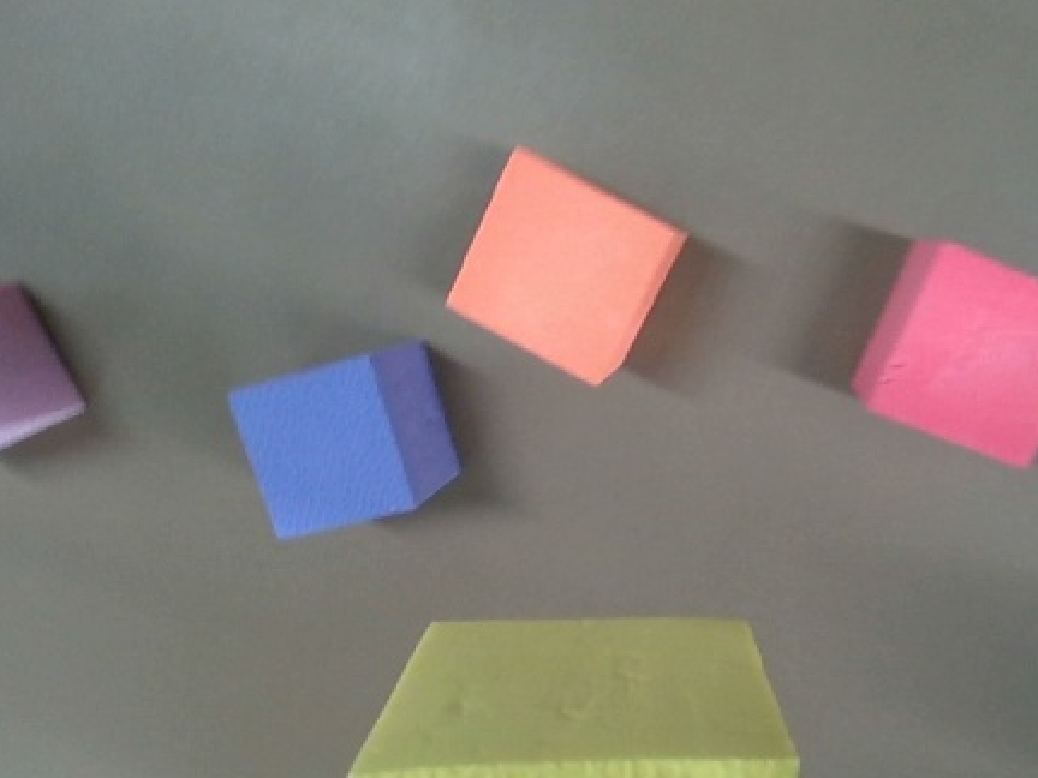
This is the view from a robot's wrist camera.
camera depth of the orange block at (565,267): 32.5 cm
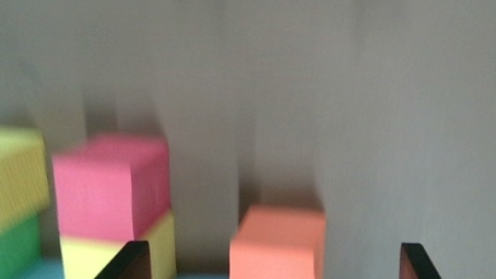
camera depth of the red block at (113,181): 29.1 cm
